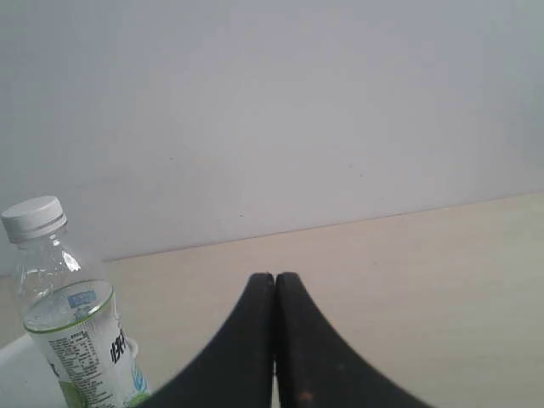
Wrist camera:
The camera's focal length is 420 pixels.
**How far away from the viewer does the surface at [467, 150] sit, in millimeters?**
663

**How far back from the lens is the surface at [189, 356], in millimeters?**
478

**Find the depth of the surface at [487, 138]. [millimeters]**
654

**closer one? the surface at [249, 299] / the surface at [229, 78]**
surface at [249, 299]

